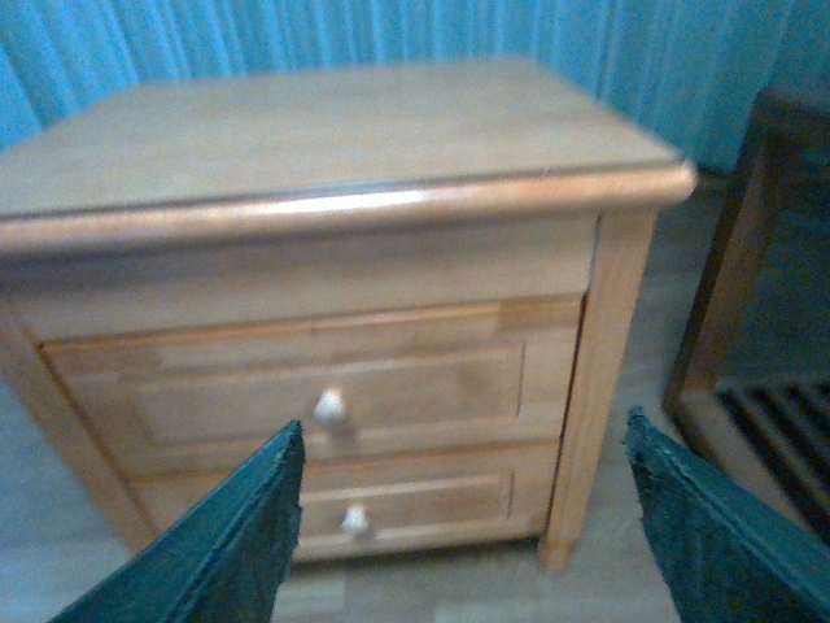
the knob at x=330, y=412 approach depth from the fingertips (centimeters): 23.4
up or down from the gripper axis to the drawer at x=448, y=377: down
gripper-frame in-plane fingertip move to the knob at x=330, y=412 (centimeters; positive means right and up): (-7.5, -19.4)
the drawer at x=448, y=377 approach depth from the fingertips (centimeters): 25.1
